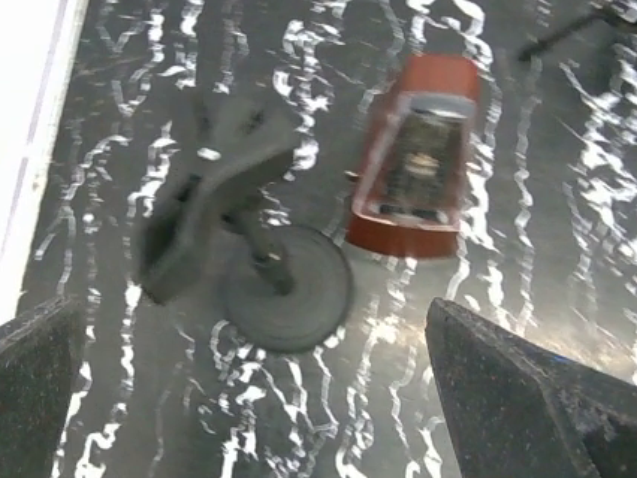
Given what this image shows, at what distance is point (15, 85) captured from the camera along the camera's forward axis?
0.550 meters

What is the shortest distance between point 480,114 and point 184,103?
270 millimetres

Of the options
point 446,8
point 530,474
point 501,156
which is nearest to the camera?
point 530,474

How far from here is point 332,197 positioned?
51.8 cm

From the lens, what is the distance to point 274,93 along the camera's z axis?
0.544 meters

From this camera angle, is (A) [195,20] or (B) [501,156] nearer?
(B) [501,156]

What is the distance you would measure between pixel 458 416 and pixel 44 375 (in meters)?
0.088

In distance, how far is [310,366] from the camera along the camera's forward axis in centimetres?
48.5

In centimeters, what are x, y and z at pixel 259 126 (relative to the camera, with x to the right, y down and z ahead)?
(-2.1, -3.9, 20.4)

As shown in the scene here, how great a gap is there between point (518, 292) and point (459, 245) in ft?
0.193

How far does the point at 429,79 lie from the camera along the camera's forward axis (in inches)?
12.67

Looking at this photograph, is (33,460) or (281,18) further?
(281,18)

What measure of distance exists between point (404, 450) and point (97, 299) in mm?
289

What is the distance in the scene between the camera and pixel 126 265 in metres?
0.513

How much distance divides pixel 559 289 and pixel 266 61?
0.325 m

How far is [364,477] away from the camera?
0.463m

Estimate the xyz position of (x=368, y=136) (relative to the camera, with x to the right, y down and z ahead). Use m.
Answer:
(0.042, -0.088, 0.511)

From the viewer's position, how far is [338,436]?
471 mm

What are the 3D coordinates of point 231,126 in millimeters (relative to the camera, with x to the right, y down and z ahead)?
(-31, -39, 204)

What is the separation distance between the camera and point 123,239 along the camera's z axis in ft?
1.701

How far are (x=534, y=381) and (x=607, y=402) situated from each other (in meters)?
0.012

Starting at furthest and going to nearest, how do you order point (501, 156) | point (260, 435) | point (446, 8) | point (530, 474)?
point (446, 8) > point (501, 156) > point (260, 435) > point (530, 474)

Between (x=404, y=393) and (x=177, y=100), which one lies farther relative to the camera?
(x=177, y=100)
